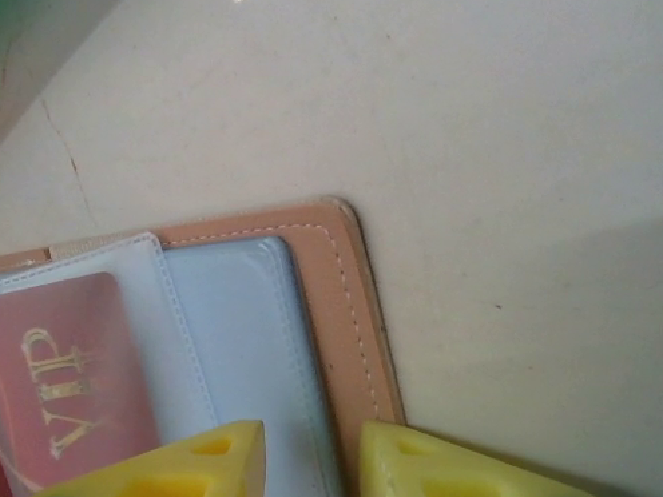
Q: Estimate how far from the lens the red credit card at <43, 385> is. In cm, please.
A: 11.0 cm
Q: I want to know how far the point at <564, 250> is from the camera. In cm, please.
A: 6.6 cm
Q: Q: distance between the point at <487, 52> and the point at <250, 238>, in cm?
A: 5.0 cm
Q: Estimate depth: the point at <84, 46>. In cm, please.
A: 11.0 cm
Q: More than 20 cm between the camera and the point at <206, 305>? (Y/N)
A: N
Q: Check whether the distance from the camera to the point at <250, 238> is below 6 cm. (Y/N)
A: N
